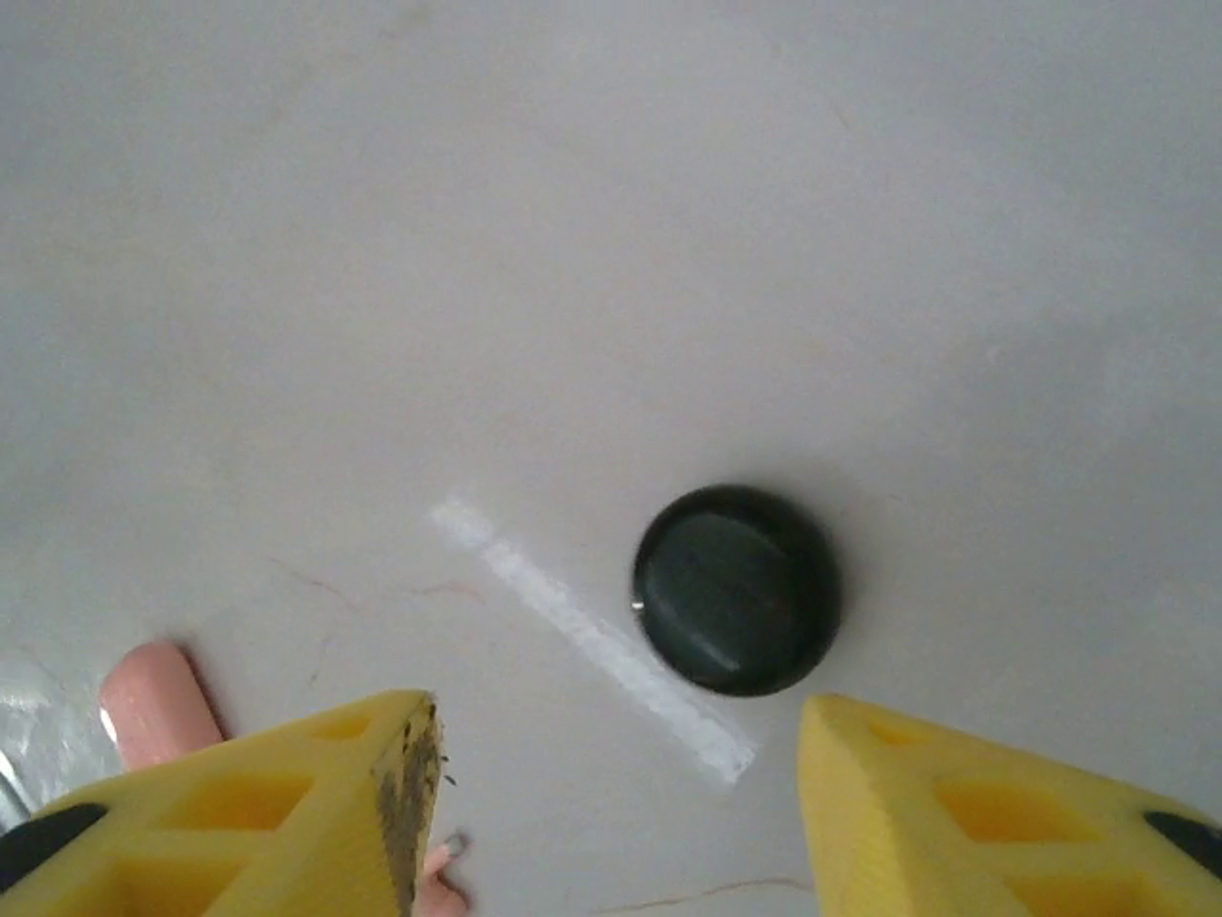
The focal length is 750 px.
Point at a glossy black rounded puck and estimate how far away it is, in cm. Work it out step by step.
Position in the image: (736, 574)
Edges: (636, 557), (837, 624)
Size in the image = sqrt((837 - 636)^2 + (624 - 557)^2) = 212 px
True size ≈ 4.8 cm
Distance from the camera = focal length * true size / size in the image = 750 * 4.8 / 212 = 17.0 cm
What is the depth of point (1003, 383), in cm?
15.4
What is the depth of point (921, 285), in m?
0.160
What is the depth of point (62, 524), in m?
0.326
